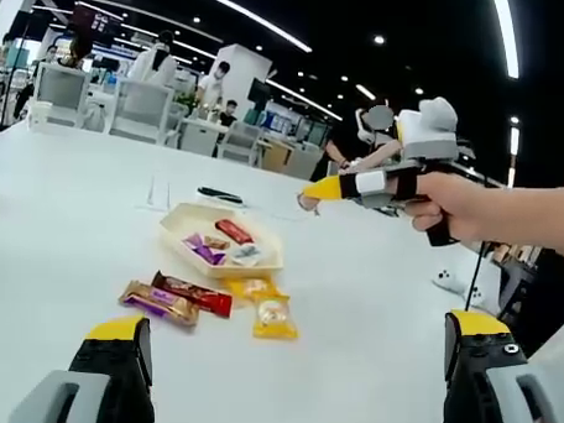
(1) how far away is the cream tray near (179, 219) from the camera in this shot
Solution: 43.4 cm.
(2) camera to the spot at pixel (106, 35) distance pls
Solution: 169.5 cm.
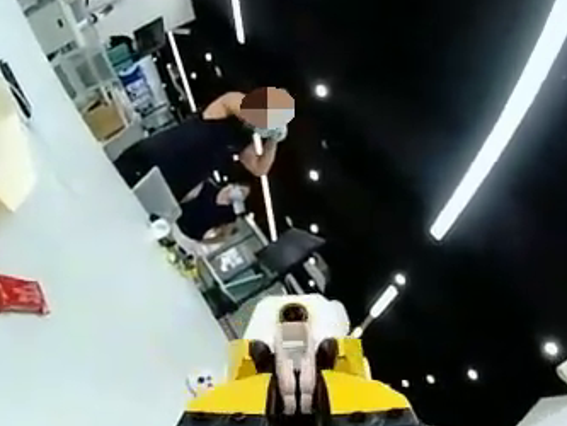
(3) how far away is the spot at pixel (467, 271) from the camera in this shot
Solution: 312.2 cm.
(4) camera to the spot at pixel (463, 140) distance pls
Solution: 244.7 cm.
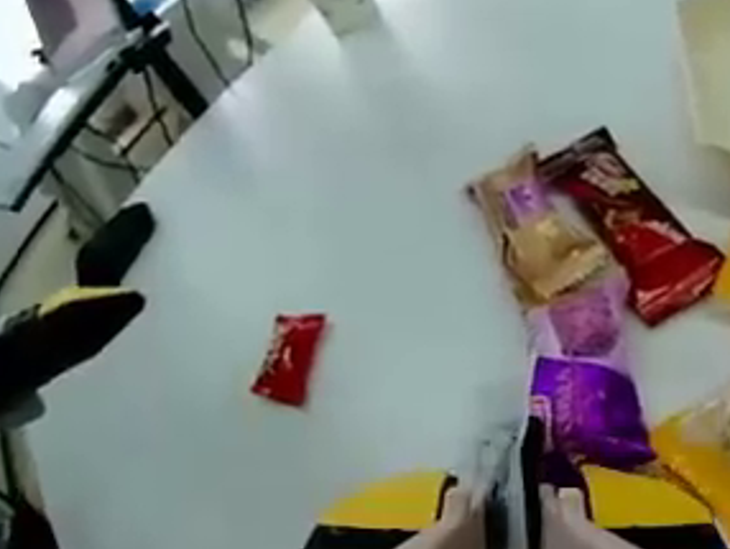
(5) how far away is the spot at pixel (317, 506) from the camera in this shot
Solution: 20.6 cm.
(6) camera to the spot at pixel (391, 6) distance pls
Solution: 48.0 cm.
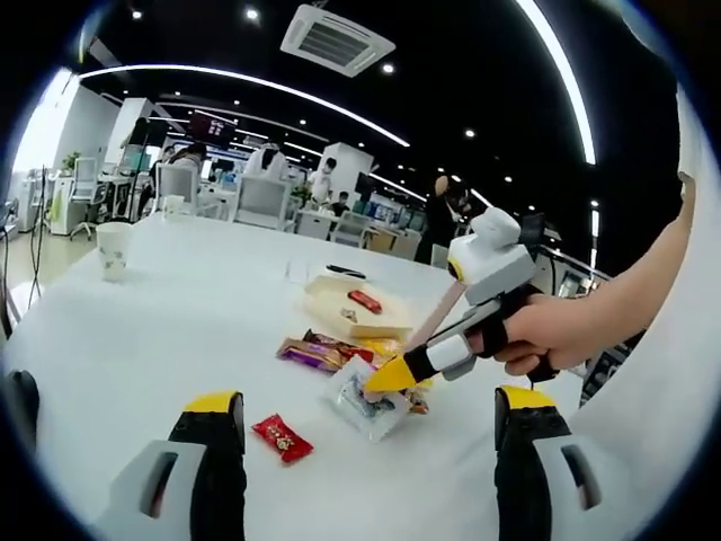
(7) how far away is the white desk near (169, 327) from the camera in this shot
Solution: 21.5 cm.
(8) camera to the spot at pixel (230, 296) distance pls
Solution: 34.4 cm.
